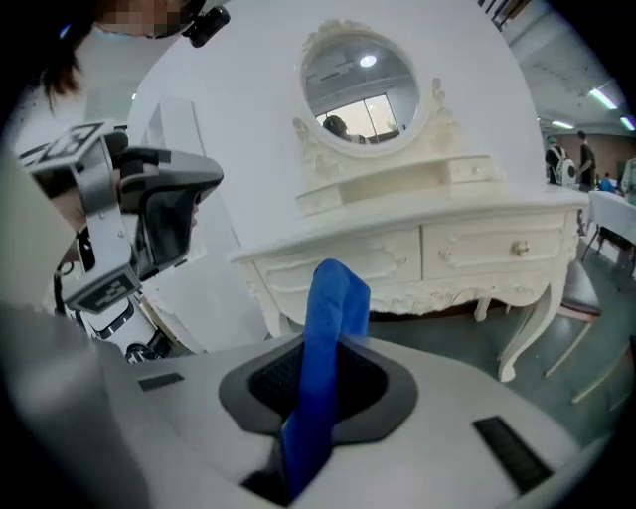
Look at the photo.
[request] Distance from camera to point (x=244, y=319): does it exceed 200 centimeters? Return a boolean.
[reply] False
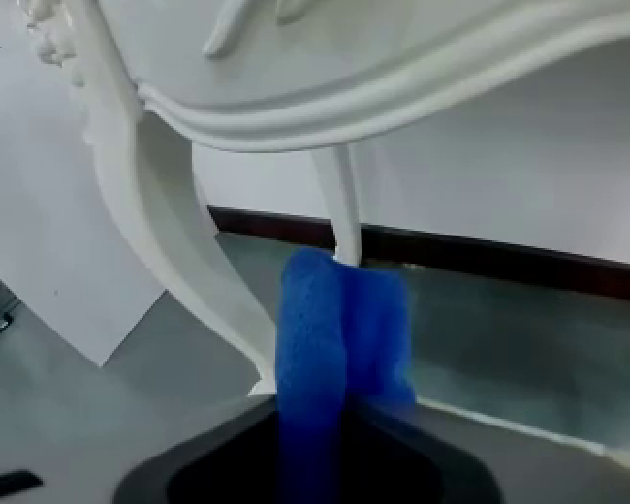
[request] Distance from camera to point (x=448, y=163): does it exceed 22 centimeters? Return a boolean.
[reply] True
